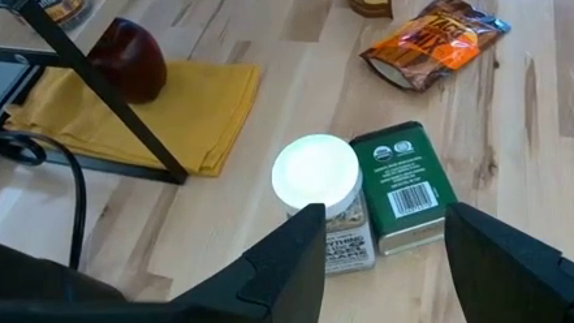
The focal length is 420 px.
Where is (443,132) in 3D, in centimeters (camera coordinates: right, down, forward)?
(12.7, -2.4, 33.0)

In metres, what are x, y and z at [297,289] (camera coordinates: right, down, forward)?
(0.002, 0.022, 0.073)

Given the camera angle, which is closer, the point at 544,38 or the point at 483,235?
the point at 483,235

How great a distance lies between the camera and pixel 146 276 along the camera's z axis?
32.8 cm

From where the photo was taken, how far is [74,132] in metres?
0.412

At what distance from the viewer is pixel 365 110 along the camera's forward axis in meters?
0.360

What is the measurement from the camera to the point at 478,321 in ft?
0.264

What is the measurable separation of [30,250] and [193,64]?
0.214 meters

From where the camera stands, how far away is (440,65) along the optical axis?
13.74 inches

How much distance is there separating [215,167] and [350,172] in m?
0.175

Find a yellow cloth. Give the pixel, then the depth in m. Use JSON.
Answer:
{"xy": [198, 111], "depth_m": 0.396}

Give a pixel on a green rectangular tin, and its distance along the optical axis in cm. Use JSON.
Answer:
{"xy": [402, 186], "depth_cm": 27.9}

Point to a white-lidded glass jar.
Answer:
[316,176]

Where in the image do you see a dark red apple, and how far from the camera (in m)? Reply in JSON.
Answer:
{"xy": [129, 56], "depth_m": 0.372}

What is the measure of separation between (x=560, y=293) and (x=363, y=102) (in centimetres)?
31.9

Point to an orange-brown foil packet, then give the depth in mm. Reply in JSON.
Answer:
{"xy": [434, 39], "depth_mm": 365}

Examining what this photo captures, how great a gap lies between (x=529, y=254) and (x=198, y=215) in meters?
0.298

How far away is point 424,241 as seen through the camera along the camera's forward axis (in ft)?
0.931

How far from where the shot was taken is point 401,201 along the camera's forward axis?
27.3 centimetres

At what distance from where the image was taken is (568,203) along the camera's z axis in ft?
0.902

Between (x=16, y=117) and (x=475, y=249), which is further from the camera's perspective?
(x=16, y=117)

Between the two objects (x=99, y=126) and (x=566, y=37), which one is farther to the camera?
(x=99, y=126)
